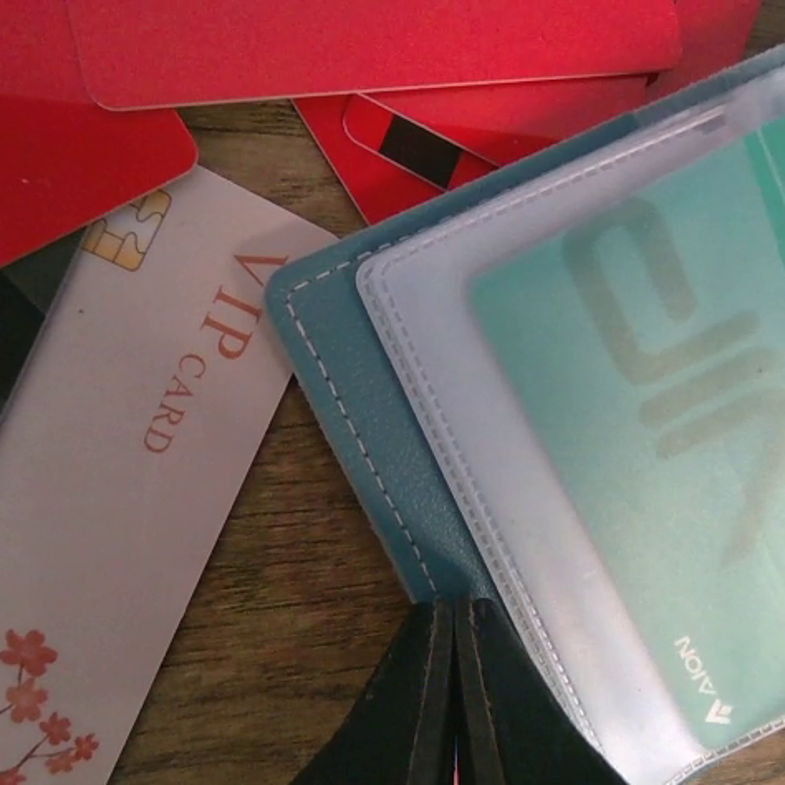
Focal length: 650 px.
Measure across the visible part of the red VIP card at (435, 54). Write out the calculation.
Actual size: about 8.6 cm
Endpoints: (80, 54), (679, 54)
Apparent size = 679 - 80 = 599 px
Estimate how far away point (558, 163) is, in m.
0.09
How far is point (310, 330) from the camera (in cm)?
8.5
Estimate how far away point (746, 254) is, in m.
0.09
